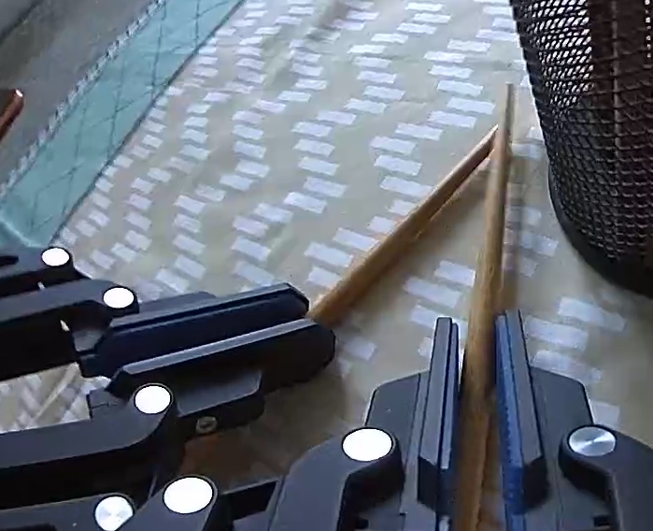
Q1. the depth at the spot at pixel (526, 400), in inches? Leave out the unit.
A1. 3.5

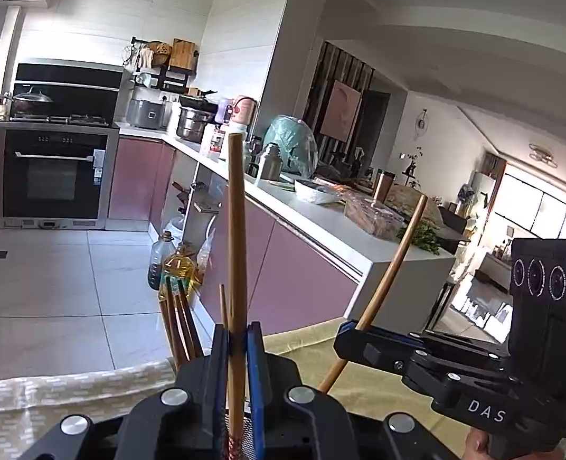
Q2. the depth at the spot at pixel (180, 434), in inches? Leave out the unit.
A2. 2.5

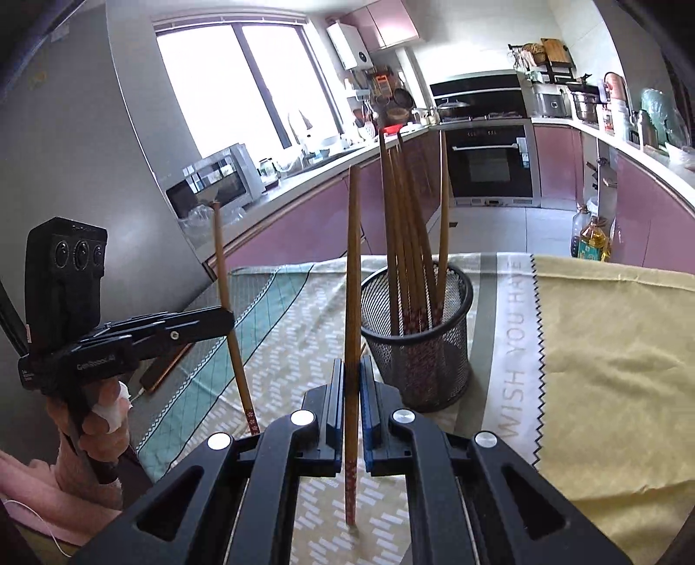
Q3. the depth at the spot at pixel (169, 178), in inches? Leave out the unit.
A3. 27.2

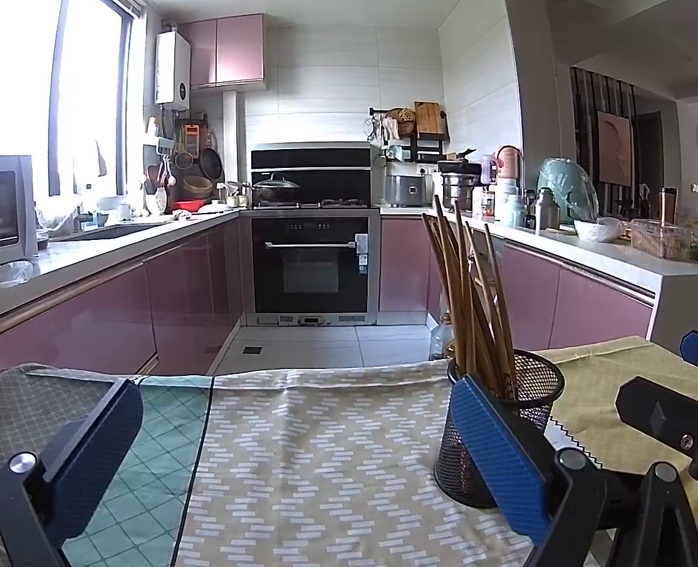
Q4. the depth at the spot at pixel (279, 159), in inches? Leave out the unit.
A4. 107.3

